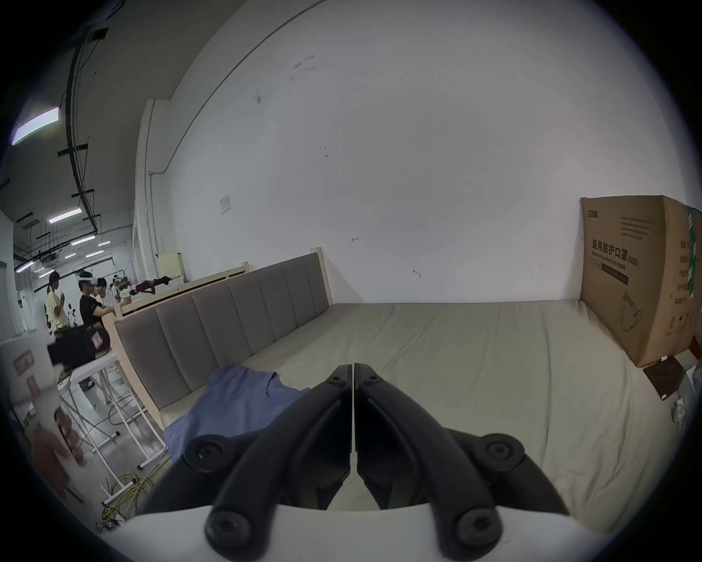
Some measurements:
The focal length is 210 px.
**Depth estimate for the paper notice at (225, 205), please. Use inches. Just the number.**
69.5

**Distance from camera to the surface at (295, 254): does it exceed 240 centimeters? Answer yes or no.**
no

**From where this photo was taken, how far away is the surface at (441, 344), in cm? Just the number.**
66.9

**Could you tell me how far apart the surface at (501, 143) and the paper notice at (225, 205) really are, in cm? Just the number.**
226.9

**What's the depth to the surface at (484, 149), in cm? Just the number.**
71.1

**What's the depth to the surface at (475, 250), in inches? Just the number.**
34.7

